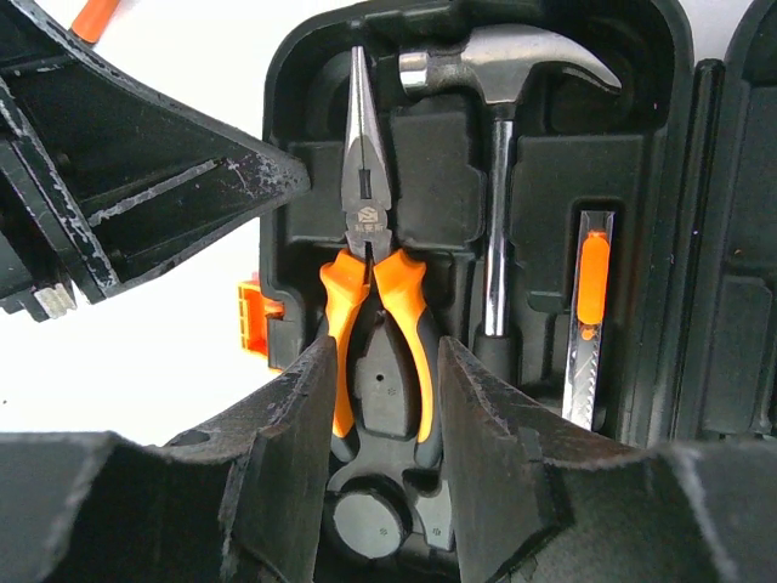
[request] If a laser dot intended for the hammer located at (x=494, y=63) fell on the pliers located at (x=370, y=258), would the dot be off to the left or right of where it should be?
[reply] left
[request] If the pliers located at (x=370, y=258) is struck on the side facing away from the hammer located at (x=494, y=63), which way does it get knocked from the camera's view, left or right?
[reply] right
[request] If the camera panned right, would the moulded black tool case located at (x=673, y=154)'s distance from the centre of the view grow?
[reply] no
